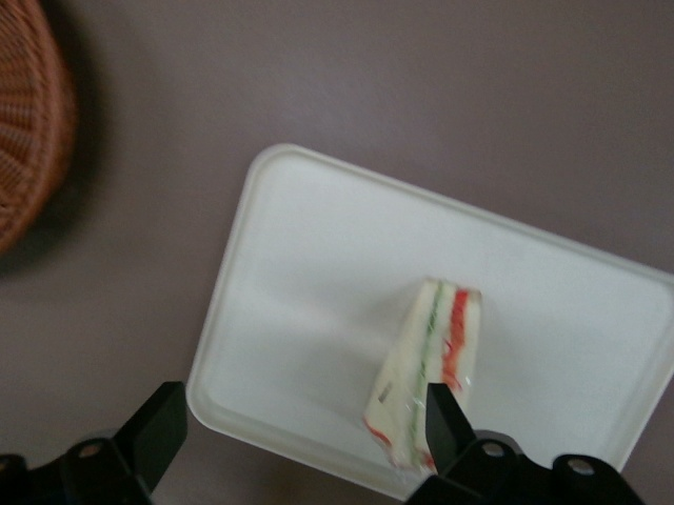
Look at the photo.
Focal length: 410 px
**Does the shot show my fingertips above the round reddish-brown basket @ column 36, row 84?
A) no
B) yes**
A

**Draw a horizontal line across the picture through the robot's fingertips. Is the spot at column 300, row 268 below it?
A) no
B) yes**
A

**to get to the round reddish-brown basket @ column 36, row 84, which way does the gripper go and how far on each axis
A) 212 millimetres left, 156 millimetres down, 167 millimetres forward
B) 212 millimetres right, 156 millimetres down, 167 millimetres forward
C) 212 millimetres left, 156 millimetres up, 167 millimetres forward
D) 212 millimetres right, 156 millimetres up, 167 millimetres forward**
C

